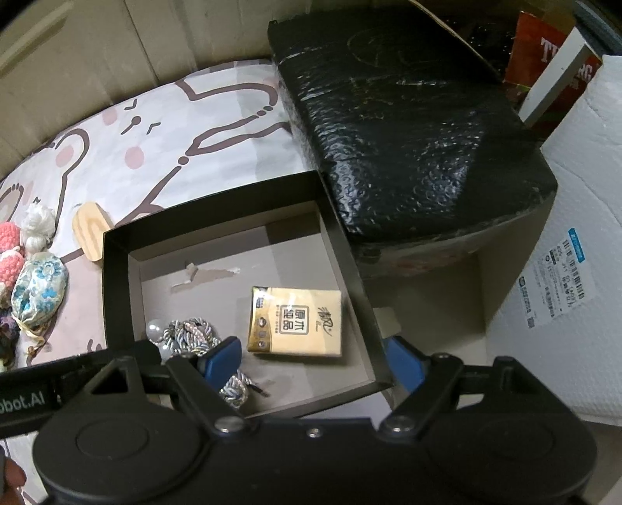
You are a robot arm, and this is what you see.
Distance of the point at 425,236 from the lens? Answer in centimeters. 21.1 centimeters
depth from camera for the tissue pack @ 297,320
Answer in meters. 0.218 meters
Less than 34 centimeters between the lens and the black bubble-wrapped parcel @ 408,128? yes
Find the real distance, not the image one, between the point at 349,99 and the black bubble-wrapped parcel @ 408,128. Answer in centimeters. 6.2 centimeters
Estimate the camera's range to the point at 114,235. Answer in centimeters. 20.2 centimeters
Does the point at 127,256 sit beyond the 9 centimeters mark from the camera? yes
